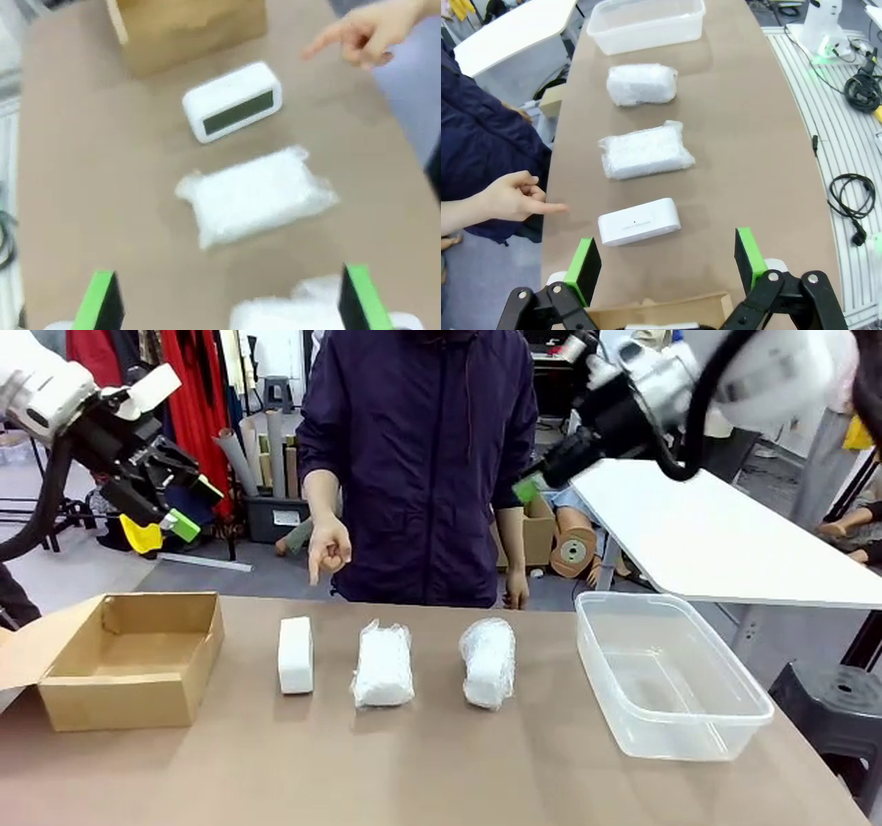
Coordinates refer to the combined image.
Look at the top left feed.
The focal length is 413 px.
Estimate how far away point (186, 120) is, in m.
0.626
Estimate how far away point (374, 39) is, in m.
0.450
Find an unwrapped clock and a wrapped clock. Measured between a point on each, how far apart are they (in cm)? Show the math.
Unwrapped clock: at (232, 102), depth ≈ 54.6 cm
Wrapped clock: at (255, 195), depth ≈ 50.0 cm
Difference across the image ≈ 12.2 cm
Depth difference = 54.6 - 50.0 = 4.6 cm
Distance = √(difference across the image² + depth difference²) = √(12.2² + 4.6²) = 13.0 cm
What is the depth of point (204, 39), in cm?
65.5
